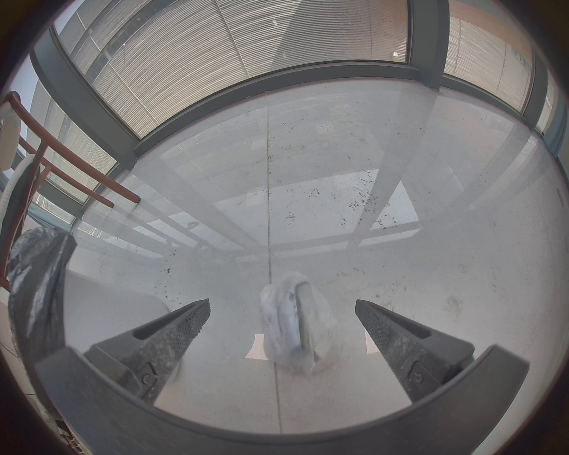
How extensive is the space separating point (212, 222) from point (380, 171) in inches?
12.41

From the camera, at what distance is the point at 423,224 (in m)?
0.178

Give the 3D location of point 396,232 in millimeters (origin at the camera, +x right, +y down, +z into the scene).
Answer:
(158, 7, 185)

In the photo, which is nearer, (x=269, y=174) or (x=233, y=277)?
(x=233, y=277)

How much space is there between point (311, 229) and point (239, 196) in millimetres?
150

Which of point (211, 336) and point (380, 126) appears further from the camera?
point (380, 126)

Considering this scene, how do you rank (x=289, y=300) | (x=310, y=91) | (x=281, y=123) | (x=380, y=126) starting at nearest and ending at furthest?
(x=289, y=300), (x=380, y=126), (x=281, y=123), (x=310, y=91)

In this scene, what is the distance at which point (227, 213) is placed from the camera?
27.1 centimetres

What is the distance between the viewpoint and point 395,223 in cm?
19.1

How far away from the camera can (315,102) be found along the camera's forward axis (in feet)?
1.197

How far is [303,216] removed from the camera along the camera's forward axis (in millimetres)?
230

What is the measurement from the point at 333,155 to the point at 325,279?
0.221 metres

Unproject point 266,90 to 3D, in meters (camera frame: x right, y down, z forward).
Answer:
(-0.063, -0.526, 0.467)

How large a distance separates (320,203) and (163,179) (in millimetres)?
484

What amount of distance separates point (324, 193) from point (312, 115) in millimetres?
251

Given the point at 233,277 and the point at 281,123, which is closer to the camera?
the point at 233,277

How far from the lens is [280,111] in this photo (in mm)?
382

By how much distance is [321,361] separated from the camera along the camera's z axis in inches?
5.72

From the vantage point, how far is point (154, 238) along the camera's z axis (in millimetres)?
304

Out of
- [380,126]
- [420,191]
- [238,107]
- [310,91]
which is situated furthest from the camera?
[238,107]

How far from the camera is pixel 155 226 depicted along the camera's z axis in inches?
12.63

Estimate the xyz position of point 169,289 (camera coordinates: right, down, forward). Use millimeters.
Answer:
(-216, 115, 238)

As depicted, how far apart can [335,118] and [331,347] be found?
0.446 m
